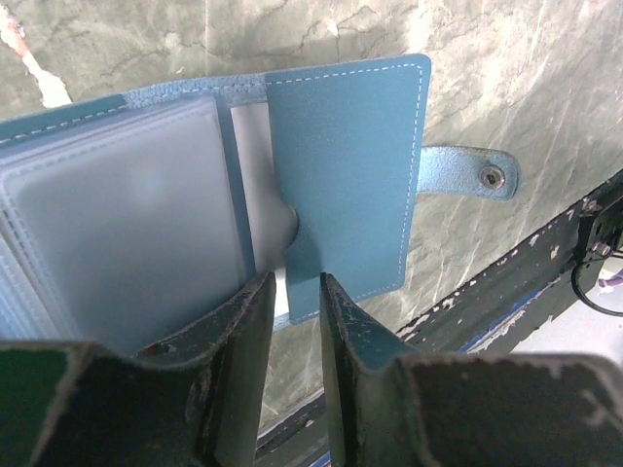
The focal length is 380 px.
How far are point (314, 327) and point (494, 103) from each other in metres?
0.137

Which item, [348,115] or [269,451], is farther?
[269,451]

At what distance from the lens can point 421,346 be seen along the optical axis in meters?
0.241

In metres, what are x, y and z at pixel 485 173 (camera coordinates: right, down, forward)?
(0.082, -0.029, 0.178)

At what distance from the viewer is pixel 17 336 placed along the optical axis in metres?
0.089

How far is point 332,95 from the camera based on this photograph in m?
0.125

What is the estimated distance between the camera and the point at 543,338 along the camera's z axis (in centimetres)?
34.7

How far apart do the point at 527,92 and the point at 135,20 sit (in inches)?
7.12

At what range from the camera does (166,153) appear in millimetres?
97

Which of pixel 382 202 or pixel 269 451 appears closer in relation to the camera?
pixel 382 202

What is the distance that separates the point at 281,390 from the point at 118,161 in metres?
0.141

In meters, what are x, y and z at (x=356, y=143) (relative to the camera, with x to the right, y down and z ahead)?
(0.016, -0.033, 0.136)

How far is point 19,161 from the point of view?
0.082m

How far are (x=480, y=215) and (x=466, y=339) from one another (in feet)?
0.336

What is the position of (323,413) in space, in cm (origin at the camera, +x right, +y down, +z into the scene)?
(0.7, 10.1, 21.7)

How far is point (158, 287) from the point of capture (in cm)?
10.6

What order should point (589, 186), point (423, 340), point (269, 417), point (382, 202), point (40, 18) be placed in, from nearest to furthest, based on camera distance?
point (40, 18)
point (382, 202)
point (269, 417)
point (423, 340)
point (589, 186)

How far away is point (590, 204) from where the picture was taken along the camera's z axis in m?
0.280

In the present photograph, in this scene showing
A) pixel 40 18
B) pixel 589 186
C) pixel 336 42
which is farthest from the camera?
pixel 589 186

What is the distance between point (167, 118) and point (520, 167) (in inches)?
7.69

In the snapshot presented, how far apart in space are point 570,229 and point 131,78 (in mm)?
308

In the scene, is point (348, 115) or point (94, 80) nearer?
point (94, 80)

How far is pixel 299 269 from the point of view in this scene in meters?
0.152
